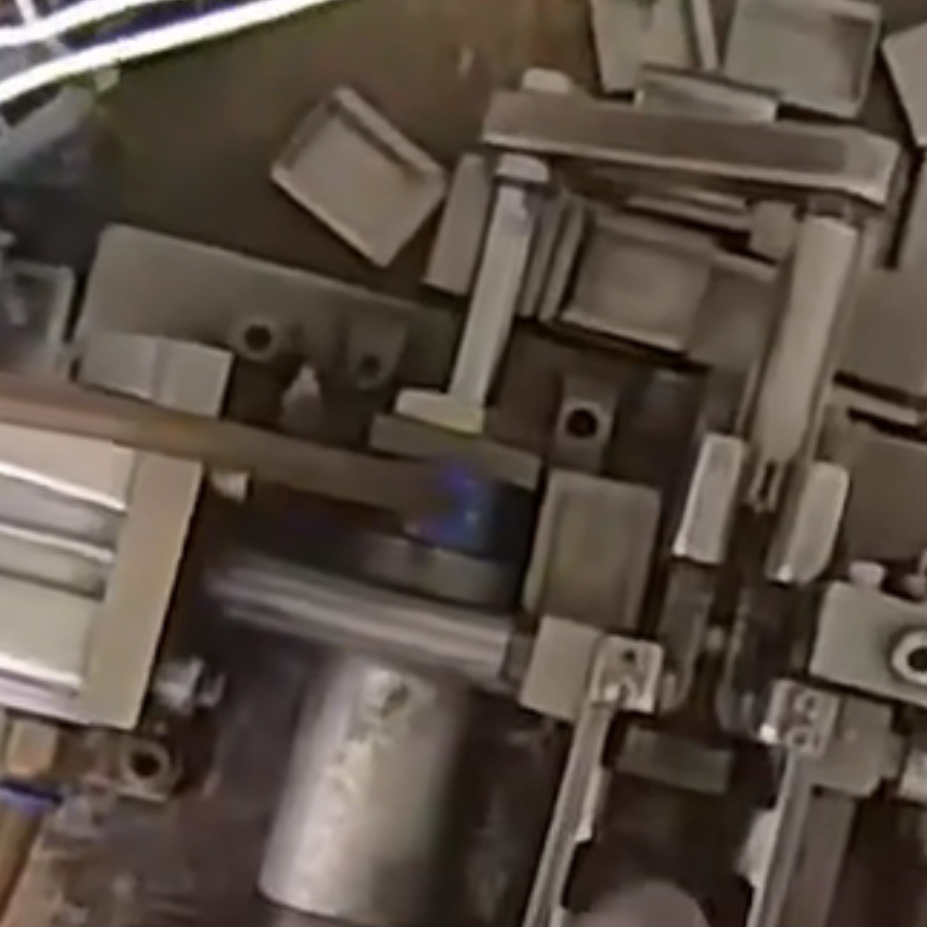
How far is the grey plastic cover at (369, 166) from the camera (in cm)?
45.7
